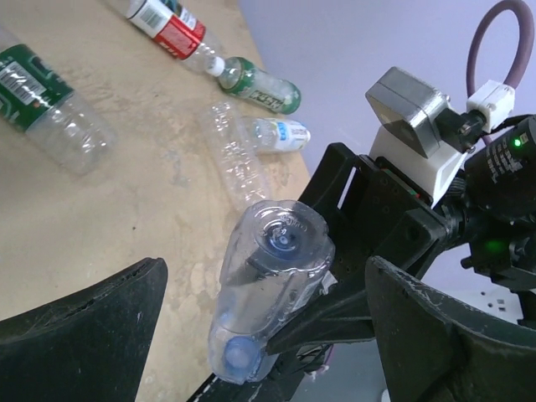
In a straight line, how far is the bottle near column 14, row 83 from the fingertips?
about 314 mm
